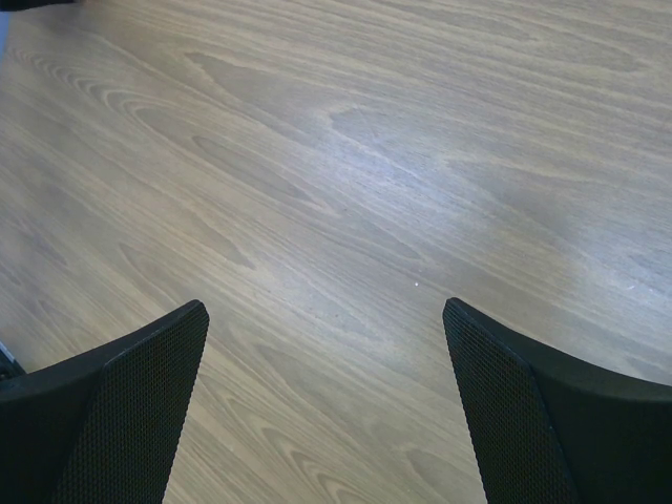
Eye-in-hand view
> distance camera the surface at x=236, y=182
roughly 38.3 centimetres
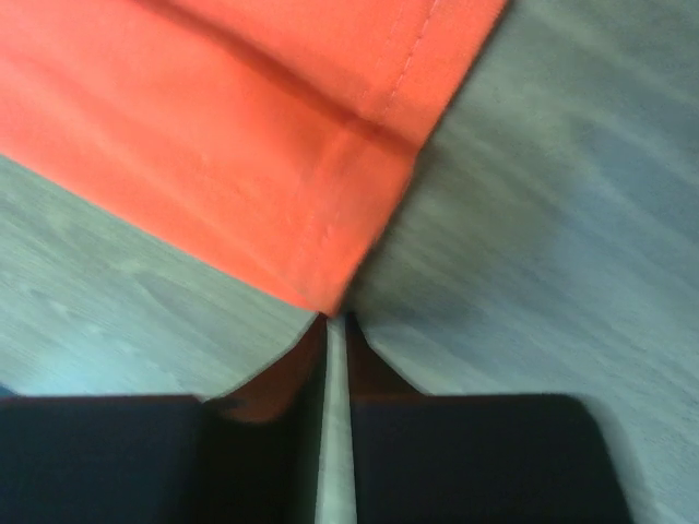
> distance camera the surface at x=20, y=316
roughly 24.5 centimetres
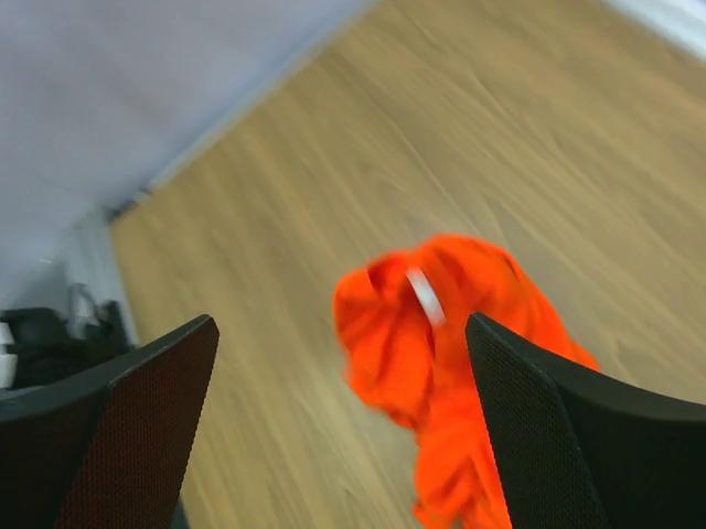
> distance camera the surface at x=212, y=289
roughly 56.3 centimetres
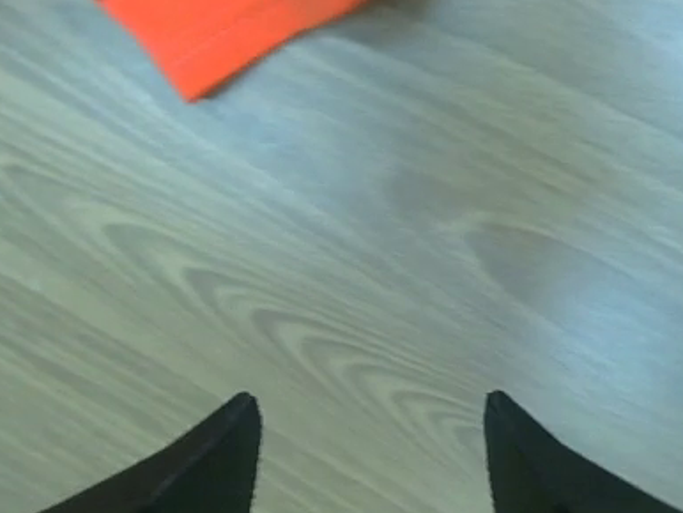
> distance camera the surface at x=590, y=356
roughly 23.0 centimetres
